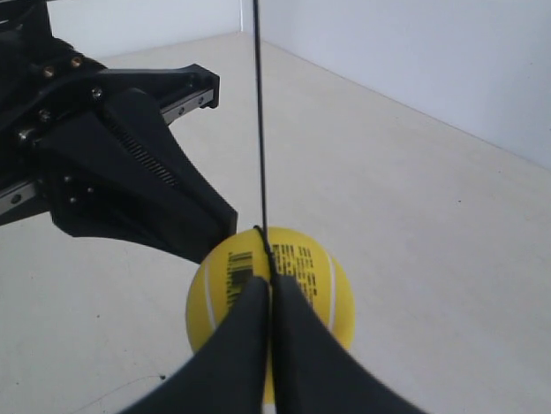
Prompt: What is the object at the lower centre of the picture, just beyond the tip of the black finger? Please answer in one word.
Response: Ball

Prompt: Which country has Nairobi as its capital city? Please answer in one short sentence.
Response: Nairobi is the capital city of Kenya.

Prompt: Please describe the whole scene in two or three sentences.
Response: A black mechanical finger with metal parts reaches in from the left towards a rounded yellow object with white stripes and dark markings. A thin dark line runs down from the top edge to a blurred dark shape at the bottom. The surface beneath is pale and largely bare, with a lighter area along the top.

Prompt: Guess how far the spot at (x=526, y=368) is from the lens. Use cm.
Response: ~31.1 cm

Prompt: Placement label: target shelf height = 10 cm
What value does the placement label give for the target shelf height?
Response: The label gives a target shelf height of 10 cm.

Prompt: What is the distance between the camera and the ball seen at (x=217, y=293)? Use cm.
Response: ~11.8 cm

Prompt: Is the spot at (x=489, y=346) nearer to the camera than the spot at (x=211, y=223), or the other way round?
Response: The spot at (x=211, y=223)

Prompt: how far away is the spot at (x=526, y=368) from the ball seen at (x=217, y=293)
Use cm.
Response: ~28.6 cm

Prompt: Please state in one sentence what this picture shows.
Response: The picture shows a black robotic gripper beside a yellow ball with white stripes on a pale surface.

